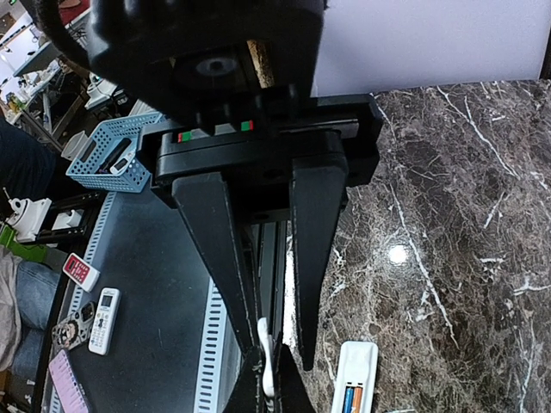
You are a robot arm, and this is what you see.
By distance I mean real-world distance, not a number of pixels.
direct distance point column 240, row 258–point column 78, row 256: 66 centimetres
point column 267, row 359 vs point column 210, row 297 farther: Point column 210, row 297
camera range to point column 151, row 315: 47 centimetres
